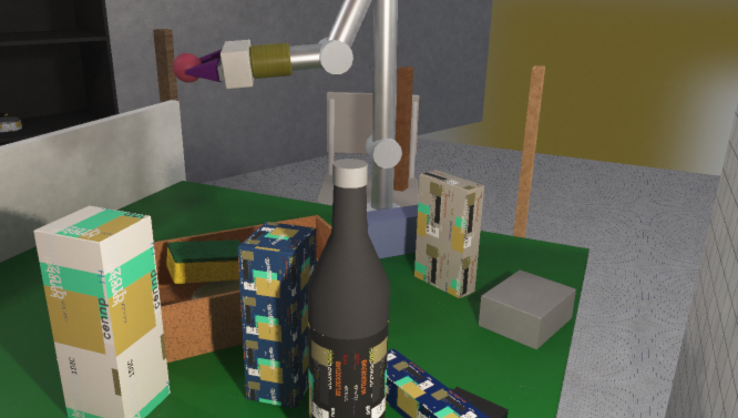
**farther from camera: the box @ (276,311) than the bottle @ (348,333)? Answer yes or no.**
Yes

**Which is farther from the spot the photo was taken from, the spot at (411,186) or the spot at (554,325)? Reply in plain English.**
Between the spot at (411,186) and the spot at (554,325), the greater distance from the camera belongs to the spot at (411,186).

**Which is at a greater distance from the camera, the spot at (86,371) or the spot at (373,273)? Reply in plain English.**
Ranking the spot at (86,371) and the spot at (373,273) by depth, the farther comes out as the spot at (86,371).

**Distance of the spot at (361,128) from the lens? Reply in plain English.**
Along the camera's viewing axis, the spot at (361,128) is 296.9 cm out.

**Depth reading at the spot at (39,1)? Reply in plain English.**
The spot at (39,1) is at a depth of 217.5 cm.

**Estimate the distance between the camera and the spot at (337,273). Reply in plain English.**
In this image, the depth of the spot at (337,273) is roughly 55.7 cm.

